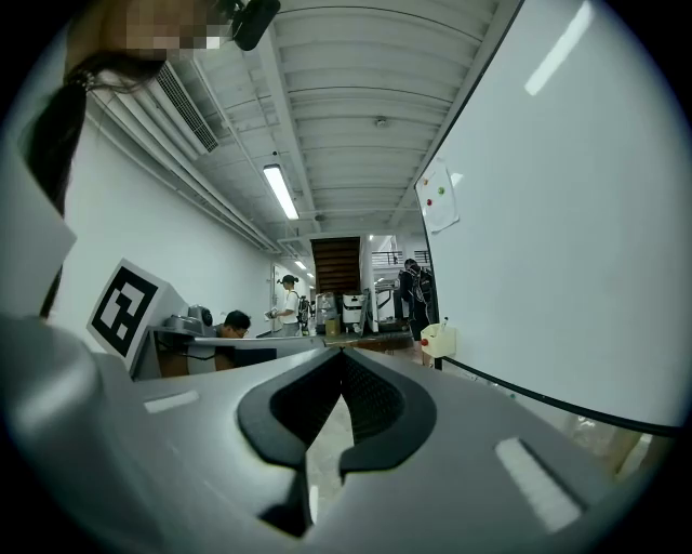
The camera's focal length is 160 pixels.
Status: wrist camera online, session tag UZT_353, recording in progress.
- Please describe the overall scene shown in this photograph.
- The photograph is a wide fisheye view of an indoor workspace with white walls and a ribbed white ceiling, seen from behind a gripper. Several people are present, including one close to the camera at the upper left and others farther back in the room. A large whiteboard occupies the right side, and assorted equipment stands in the background.
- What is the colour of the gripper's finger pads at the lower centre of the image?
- The finger pads are black.
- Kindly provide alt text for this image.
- A fisheye view past a gripper shows people and equipment in a white-walled indoor workspace.
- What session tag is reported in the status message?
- UZT_353
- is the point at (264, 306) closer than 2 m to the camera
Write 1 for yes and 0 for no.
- 0
